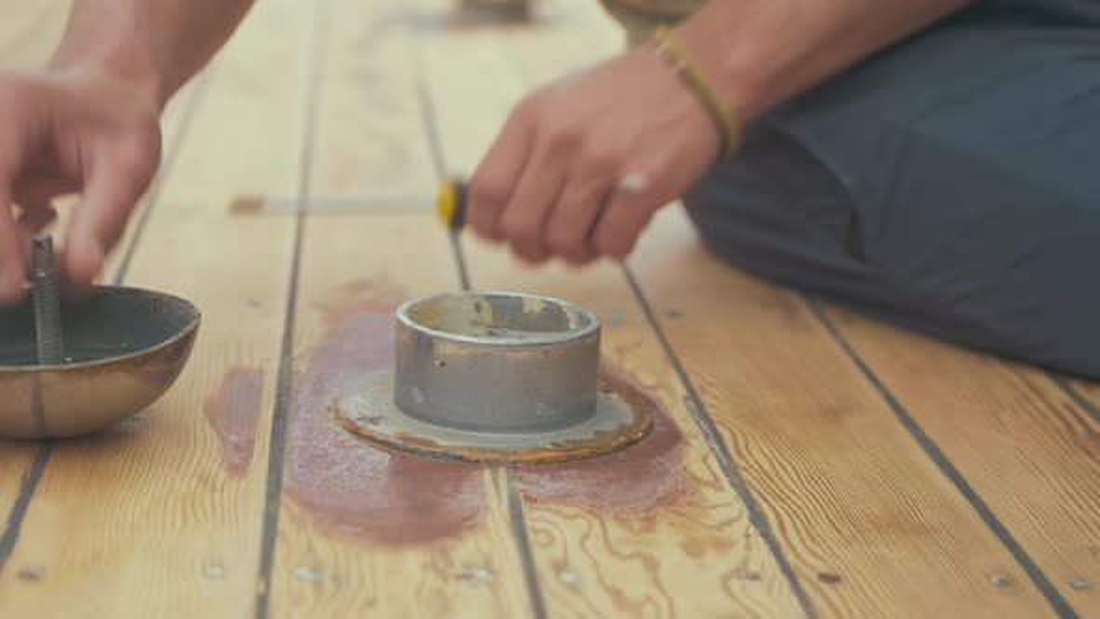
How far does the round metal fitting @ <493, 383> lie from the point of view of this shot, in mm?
1087 mm
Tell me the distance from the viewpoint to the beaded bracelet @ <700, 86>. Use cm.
116.9 cm
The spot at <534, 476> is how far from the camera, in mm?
1068 mm
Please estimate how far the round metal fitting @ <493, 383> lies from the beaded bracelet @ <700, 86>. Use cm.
18.6 cm
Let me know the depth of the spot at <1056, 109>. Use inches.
48.7 in
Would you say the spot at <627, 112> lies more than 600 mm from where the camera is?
yes
